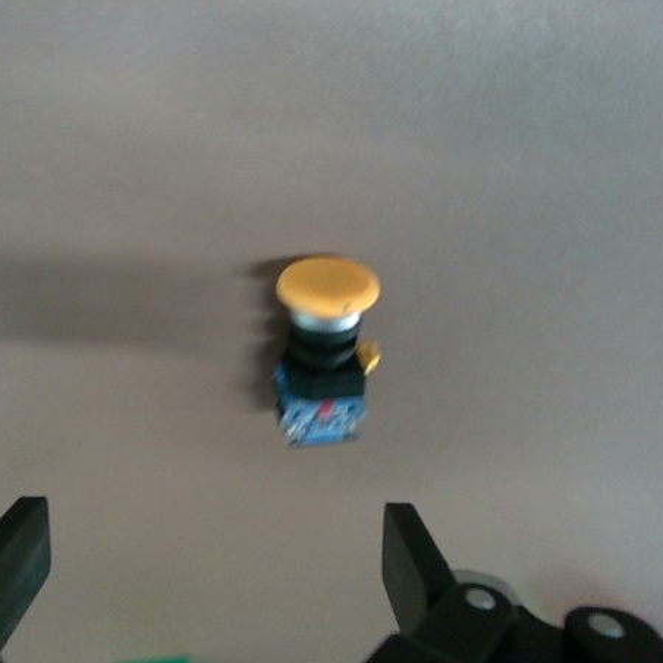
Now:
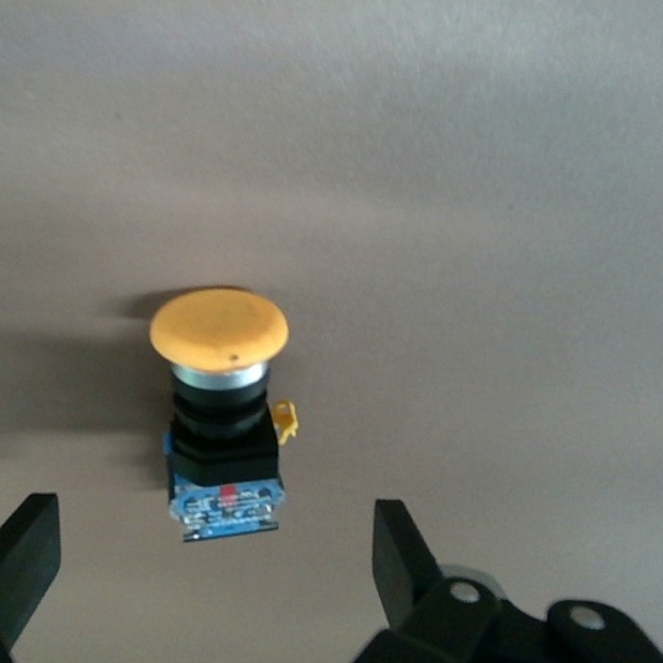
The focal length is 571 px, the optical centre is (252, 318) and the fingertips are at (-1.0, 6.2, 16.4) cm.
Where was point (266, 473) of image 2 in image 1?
[354, 395]
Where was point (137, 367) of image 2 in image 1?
[255, 314]
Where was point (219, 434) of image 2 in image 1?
[322, 365]
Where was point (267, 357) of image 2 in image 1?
[364, 308]
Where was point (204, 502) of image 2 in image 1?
[307, 416]
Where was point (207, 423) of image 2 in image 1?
[314, 356]
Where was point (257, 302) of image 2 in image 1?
[357, 268]
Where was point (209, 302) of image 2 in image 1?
[321, 267]
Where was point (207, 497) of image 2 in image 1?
[309, 413]
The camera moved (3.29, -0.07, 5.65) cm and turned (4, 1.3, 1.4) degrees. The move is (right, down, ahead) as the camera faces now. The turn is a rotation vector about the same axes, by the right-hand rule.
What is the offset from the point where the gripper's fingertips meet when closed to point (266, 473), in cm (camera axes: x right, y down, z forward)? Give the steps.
Match in image 1: (354, 395)
Lens distortion: small
Corrected for the turn = (354, 395) rotated by (-4, -1.3, -1.4) degrees = (344, 433)
Disparity in x = 344 − 266 = 78 px
Pixels from centre = 344 − 252 = 92 px
Depth = (focal length × move right − pixels from centre × move ahead) ÷ disparity = (571 × 3.29 − 92 × 5.65) ÷ 78 = (1878.59 − 519.8) ÷ 78 = 1358.79 ÷ 78 = 17.4 cm
Right of the camera = (x − centre x) × depth ÷ focal length = (266 − 252) × 17.4 ÷ 571 = 0.4 cm
Down from the camera = (y − centre y) × depth ÷ focal length = (473 − 318) × 17.4 ÷ 571 = 4.7 cm
From the fingertips = (right, down, depth) − fingertips = (0.4, 4.7, 17.4) − (-1.0, 6.2, 16.4) = (1.4, -1.5, 1.0) cm
Between the fingers? maybe
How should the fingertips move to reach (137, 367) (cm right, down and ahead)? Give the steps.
Match in image 1: (255, 314)
Lens distortion: small
Corrected for the turn = (255, 314) rotated by (-4, -1.3, -1.4) degrees = (242, 354)
Disparity in x = 242 − 137 = 105 px
Pixels from centre = 242 − 252 = -10 px
Depth = (focal length × move right − pixels from centre × move ahead) ÷ disparity = (571 × 3.29 − (-10) × 5.65) ÷ 105 = (1878.59 − (-56.5)) ÷ 105 = 1935.09 ÷ 105 = 18.4 cm
Right of the camera = (x − centre x) × depth ÷ focal length = (137 − 252) × 18.4 ÷ 571 = -3.7 cm
Down from the camera = (y − centre y) × depth ÷ focal length = (367 − 318) × 18.4 ÷ 571 = 1.6 cm
From the fingertips = (right, down, depth) − fingertips = (-3.7, 1.6, 18.4) − (-1.0, 6.2, 16.4) = (-2.7, -4.6, 2.0) cm
Between the fingers? no
